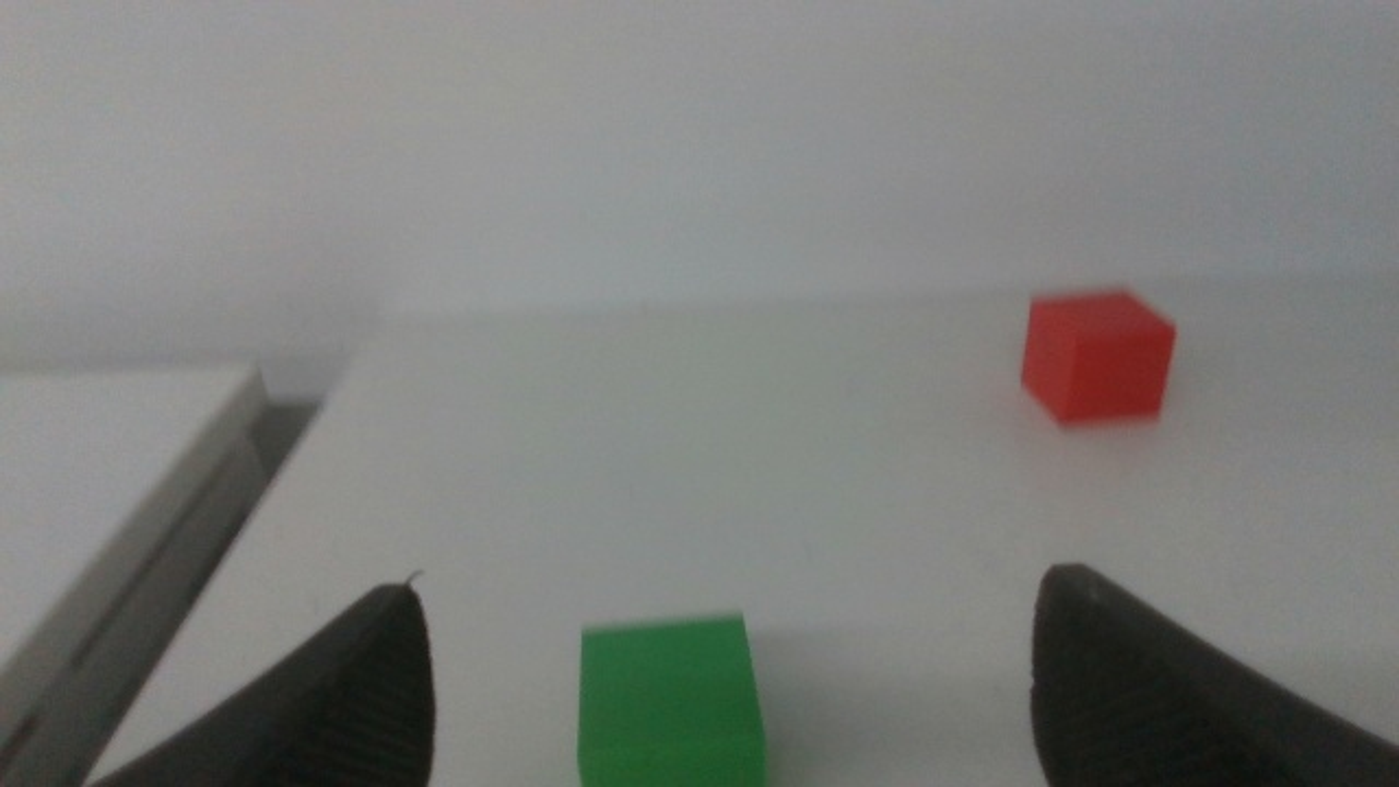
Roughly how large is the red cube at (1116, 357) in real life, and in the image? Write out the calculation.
Real size ~ 6.9 cm
Endpoints: (1024, 357), (1170, 357)
Size in the image = 1170 - 1024 = 146 px
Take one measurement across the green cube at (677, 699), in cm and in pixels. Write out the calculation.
Real size ~ 4.8 cm
Endpoints: (580, 699), (757, 699)
Size in the image = 757 - 580 = 177 px
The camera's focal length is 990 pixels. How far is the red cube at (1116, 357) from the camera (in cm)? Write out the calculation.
Distance from the camera = focal length * real size / size in the image = 990 * 6.9 / 146 = 46.8 cm
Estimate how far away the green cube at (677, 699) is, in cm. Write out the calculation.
Distance from the camera = focal length * real size / size in the image = 990 * 4.8 / 177 = 26.8 cm
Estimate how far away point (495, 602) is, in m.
0.393
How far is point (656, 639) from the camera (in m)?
0.292
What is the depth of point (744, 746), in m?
0.259
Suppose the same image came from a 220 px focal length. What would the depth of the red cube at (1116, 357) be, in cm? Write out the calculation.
Distance from the camera = focal length * real size / size in the image = 220 * 6.9 / 146 = 10.4 cm
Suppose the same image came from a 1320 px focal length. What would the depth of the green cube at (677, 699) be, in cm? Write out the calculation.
Distance from the camera = focal length * real size / size in the image = 1320 * 4.8 / 177 = 35.8 cm
